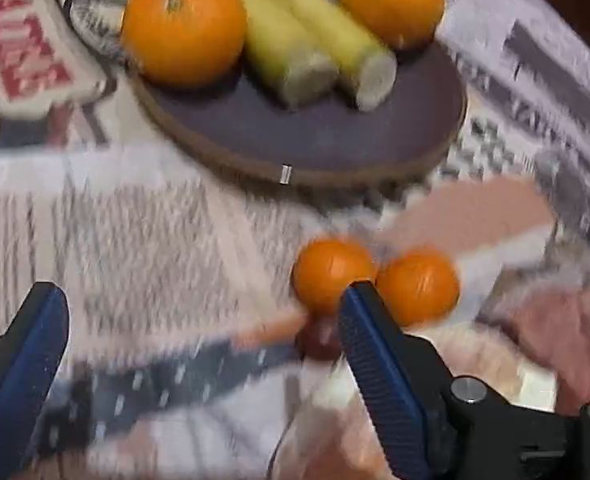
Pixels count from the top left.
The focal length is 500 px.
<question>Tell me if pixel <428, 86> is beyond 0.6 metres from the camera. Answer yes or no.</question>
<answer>No</answer>
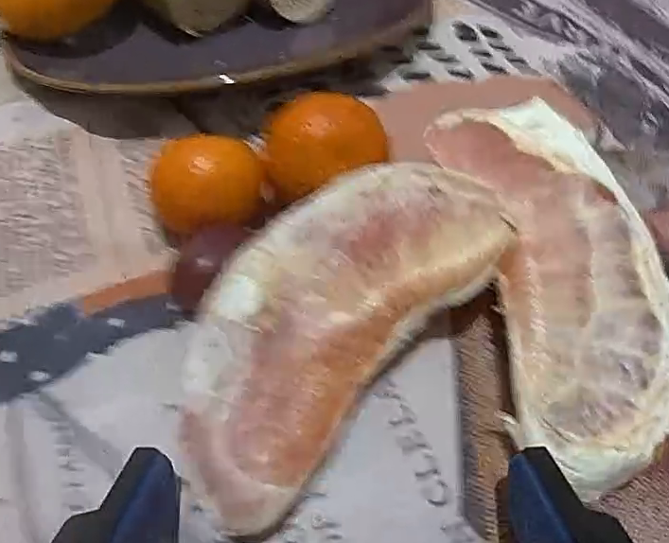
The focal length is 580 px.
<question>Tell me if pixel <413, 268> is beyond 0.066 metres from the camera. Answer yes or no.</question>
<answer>Yes</answer>
